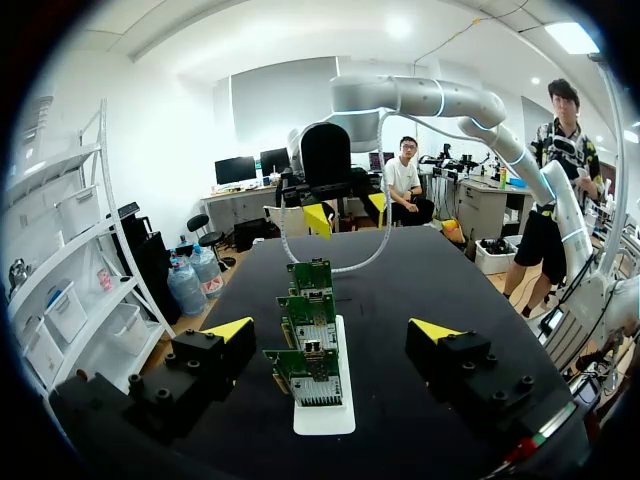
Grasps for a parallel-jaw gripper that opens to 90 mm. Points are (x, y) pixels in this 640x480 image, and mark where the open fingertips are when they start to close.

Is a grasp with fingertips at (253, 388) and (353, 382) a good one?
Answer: No

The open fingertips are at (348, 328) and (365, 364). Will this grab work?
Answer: No

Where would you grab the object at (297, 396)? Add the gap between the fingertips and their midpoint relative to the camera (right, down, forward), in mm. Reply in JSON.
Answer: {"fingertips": [[258, 362], [350, 358]], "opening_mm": 85, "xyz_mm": [-24, 105, 167]}

